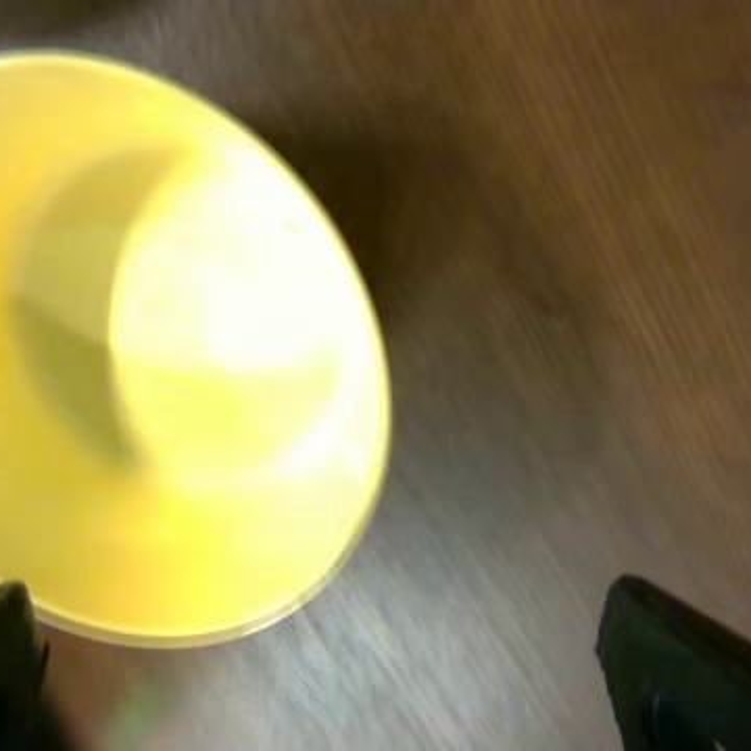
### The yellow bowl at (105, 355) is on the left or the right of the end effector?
Left

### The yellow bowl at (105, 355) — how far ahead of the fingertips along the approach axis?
91 mm

